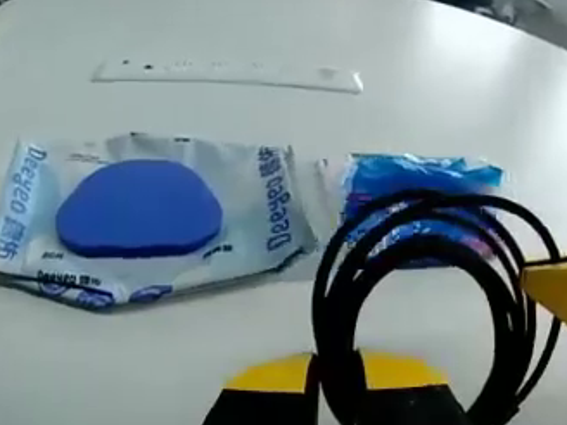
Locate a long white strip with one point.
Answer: (229, 75)
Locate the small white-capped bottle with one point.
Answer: The camera can't see the small white-capped bottle from here.
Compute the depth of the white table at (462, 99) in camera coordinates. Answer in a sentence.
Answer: I'd estimate 41.1 cm.
